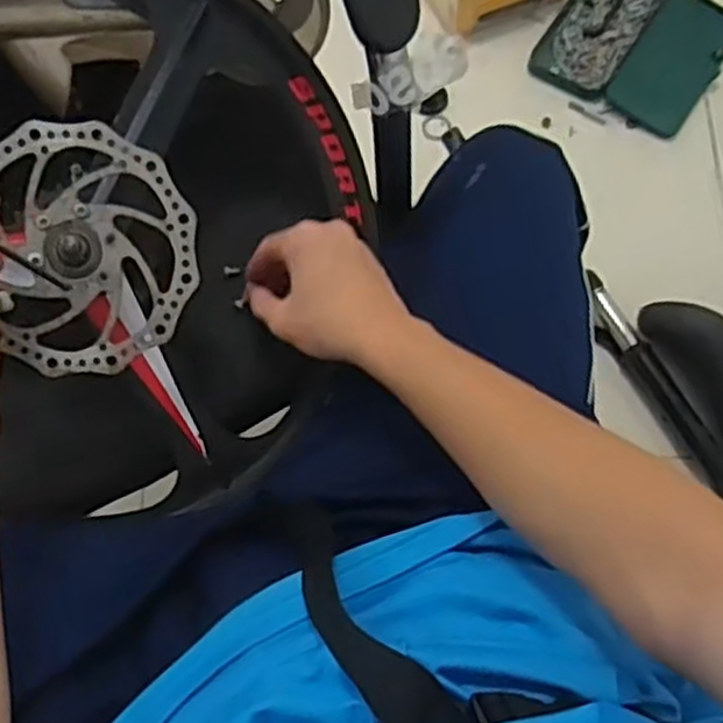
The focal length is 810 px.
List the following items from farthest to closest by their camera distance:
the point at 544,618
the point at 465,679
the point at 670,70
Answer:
the point at 670,70, the point at 544,618, the point at 465,679

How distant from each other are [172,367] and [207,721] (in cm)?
26.8

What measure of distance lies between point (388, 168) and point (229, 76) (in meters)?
0.131

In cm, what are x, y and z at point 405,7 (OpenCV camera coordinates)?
(2.3, -21.3, 53.2)

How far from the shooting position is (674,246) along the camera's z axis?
123.6 centimetres

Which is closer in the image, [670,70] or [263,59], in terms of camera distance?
[263,59]

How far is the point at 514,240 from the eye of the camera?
0.635m

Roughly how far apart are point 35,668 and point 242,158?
1.246 feet

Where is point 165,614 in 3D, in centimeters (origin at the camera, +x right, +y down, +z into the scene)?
(-11.4, 14.7, 44.7)

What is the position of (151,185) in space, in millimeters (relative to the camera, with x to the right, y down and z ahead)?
(-133, -108, 514)

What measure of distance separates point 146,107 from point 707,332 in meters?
0.748

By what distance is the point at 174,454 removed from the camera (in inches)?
22.50

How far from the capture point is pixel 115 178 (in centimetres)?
51.1

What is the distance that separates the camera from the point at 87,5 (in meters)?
0.579

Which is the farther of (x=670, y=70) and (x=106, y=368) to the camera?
(x=670, y=70)

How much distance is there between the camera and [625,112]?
126.7 cm

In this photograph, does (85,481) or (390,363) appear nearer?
(390,363)

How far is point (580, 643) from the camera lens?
40.8 centimetres

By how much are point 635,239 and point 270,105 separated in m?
0.806

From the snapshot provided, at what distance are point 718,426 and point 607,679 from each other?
2.374ft

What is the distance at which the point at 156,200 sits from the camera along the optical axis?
51.7cm

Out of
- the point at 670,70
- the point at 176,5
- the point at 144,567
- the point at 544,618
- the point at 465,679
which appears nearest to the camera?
the point at 465,679

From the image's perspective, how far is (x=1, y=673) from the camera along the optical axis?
13.26 inches
